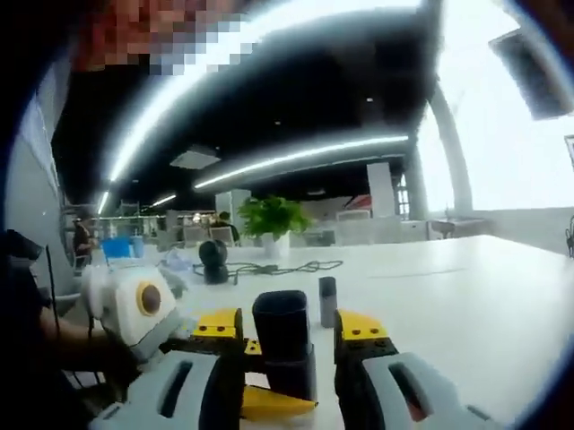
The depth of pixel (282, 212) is 89 cm.
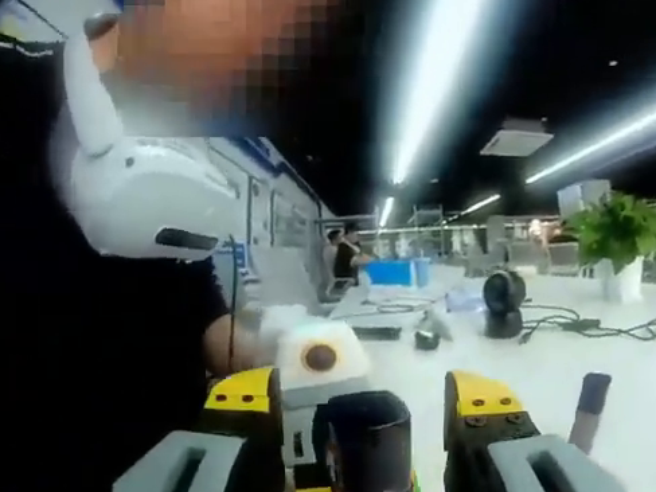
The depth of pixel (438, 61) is 212 cm.
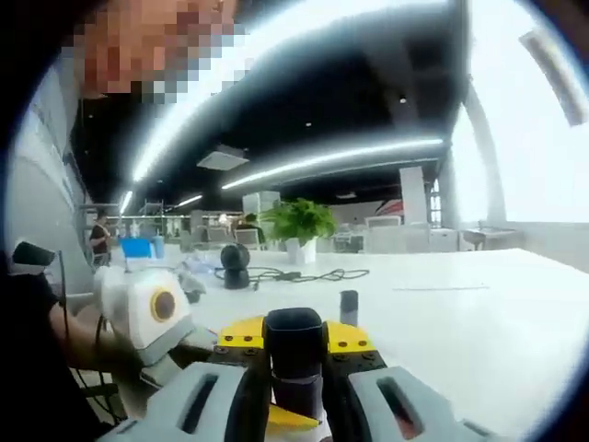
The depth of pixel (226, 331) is 8 cm.
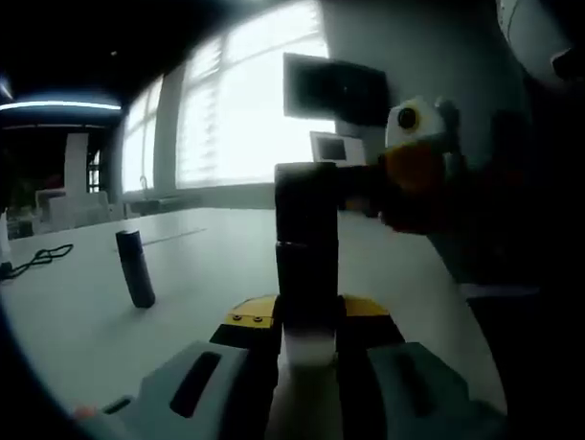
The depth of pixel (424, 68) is 81 cm.
